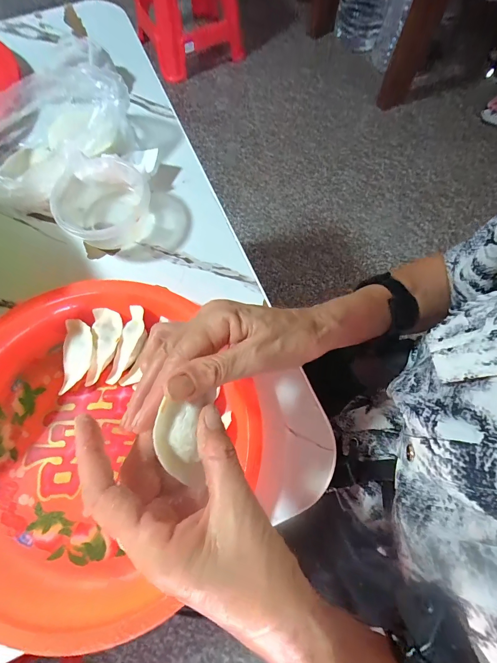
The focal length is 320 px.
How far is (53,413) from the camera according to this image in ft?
1.024

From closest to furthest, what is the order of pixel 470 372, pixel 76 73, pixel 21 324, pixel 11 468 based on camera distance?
pixel 470 372 < pixel 11 468 < pixel 21 324 < pixel 76 73

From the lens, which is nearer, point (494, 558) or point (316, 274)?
point (494, 558)

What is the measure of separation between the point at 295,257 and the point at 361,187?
34.1 centimetres

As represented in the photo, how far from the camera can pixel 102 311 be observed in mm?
339

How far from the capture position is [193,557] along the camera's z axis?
15.4cm

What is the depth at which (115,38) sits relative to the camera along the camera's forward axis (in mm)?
499

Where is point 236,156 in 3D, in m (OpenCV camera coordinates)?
(-0.046, -0.679, 1.250)

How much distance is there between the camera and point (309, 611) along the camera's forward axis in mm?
156

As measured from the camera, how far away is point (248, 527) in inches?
6.41

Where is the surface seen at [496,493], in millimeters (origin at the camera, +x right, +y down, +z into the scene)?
(129, 84, 167)

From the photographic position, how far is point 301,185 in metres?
1.157

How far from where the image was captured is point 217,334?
0.687 feet

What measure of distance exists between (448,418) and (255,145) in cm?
126.6

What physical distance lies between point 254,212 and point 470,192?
0.738 metres

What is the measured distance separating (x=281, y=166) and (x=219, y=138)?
10.78 inches

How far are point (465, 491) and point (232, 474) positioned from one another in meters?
0.133

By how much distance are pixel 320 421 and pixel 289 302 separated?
79.4 cm

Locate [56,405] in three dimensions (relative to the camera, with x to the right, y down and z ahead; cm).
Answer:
(-18.8, 7.2, 31.5)

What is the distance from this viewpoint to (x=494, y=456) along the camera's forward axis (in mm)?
177

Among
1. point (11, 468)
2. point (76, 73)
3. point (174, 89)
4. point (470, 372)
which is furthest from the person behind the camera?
point (174, 89)

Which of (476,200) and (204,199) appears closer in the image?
(204,199)
